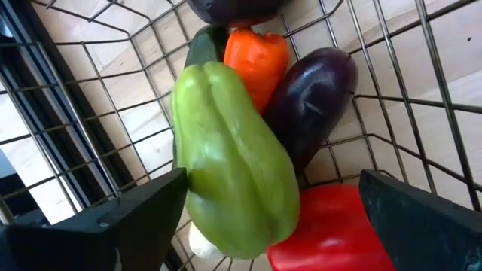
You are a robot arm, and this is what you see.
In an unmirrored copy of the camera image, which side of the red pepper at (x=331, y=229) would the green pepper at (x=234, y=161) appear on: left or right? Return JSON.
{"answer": "left"}
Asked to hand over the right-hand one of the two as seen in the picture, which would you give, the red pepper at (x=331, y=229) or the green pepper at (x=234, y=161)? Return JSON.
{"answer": "the red pepper"}
